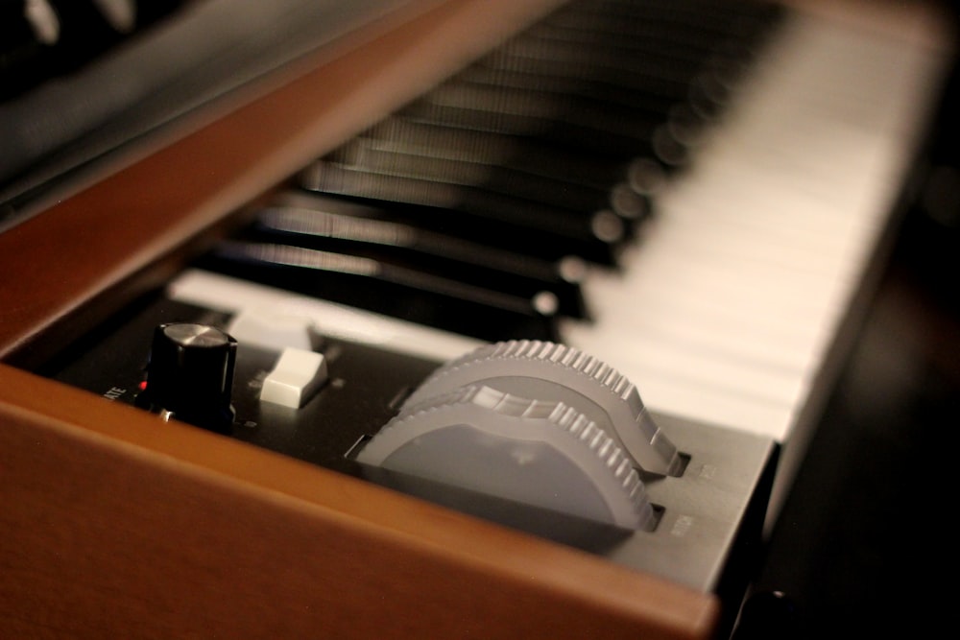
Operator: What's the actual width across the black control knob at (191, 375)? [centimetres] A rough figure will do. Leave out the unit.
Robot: 2
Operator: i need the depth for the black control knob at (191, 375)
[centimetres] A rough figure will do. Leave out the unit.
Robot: 30
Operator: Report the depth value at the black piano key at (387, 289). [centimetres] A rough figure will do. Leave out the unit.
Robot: 40
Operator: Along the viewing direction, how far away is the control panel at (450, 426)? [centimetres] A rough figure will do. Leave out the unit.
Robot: 30
